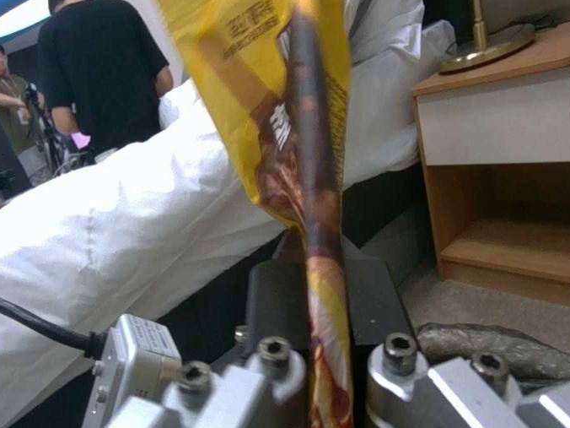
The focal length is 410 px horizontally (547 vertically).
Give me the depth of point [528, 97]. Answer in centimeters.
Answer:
84.5 cm
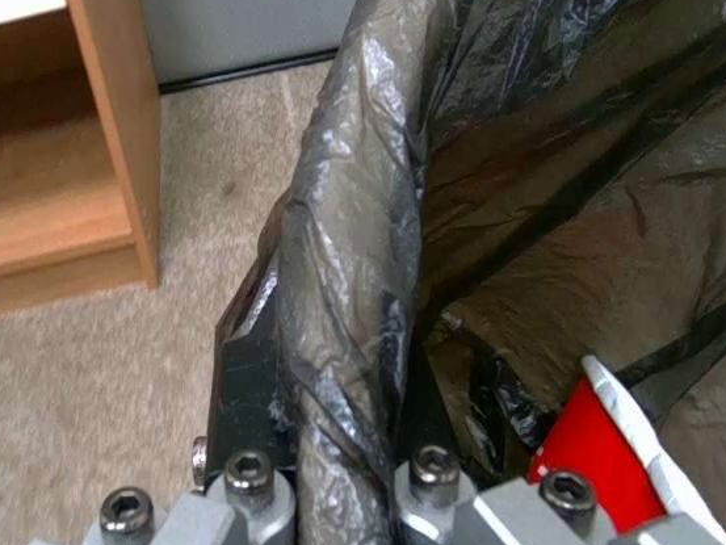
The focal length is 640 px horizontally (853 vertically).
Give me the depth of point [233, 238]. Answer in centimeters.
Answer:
75.6 cm
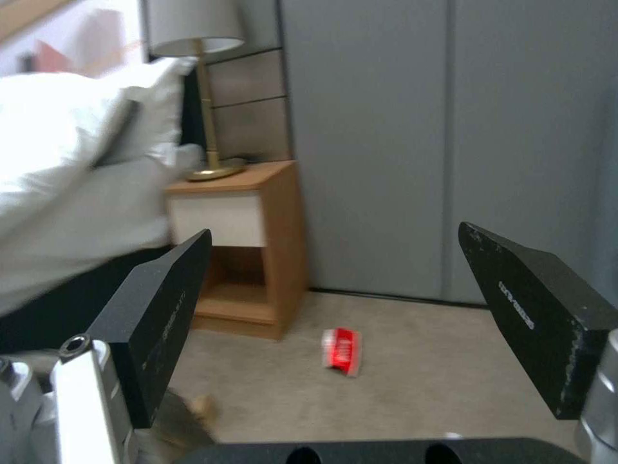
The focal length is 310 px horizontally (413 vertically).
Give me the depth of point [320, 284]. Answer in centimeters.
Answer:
131.9 cm
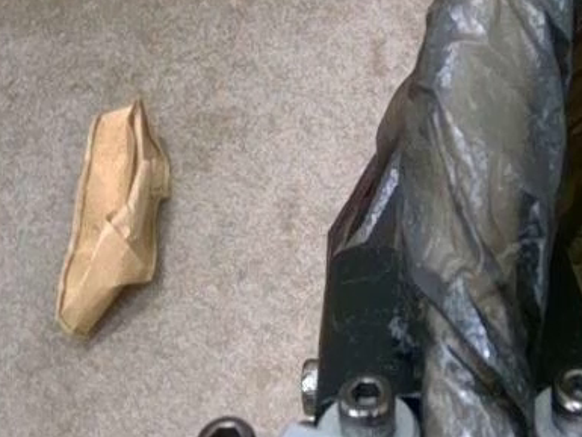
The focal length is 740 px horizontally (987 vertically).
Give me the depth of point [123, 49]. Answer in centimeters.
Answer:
90.1 cm
